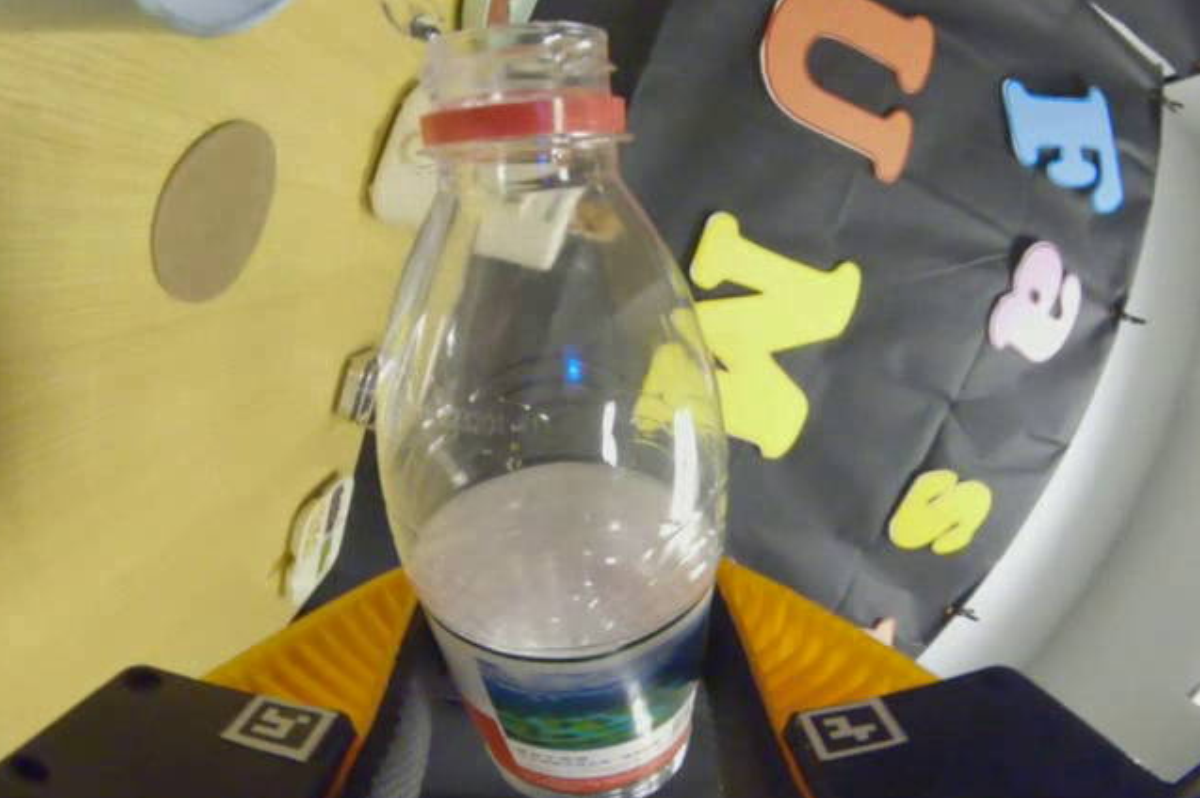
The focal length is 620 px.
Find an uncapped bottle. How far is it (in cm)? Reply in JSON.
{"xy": [552, 413], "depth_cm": 8.7}
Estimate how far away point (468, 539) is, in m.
0.091
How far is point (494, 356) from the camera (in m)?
0.087
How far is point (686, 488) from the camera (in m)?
0.093
